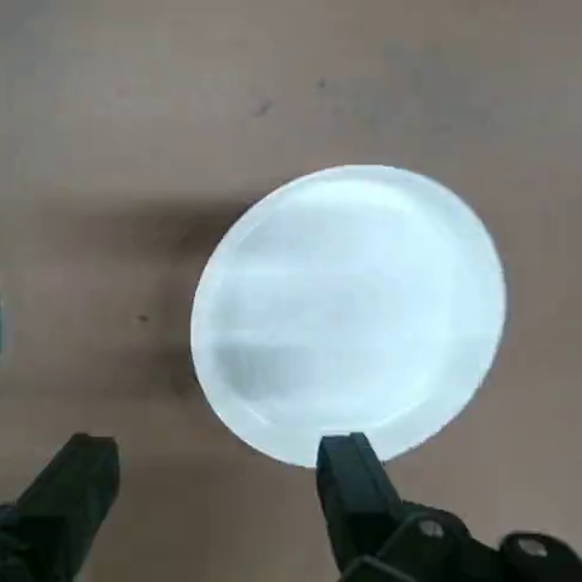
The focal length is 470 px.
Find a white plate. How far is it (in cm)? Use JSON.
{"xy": [351, 300], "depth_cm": 28.1}
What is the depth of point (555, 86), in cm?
26.4
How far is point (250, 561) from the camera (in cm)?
33.2
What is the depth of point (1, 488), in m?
0.29
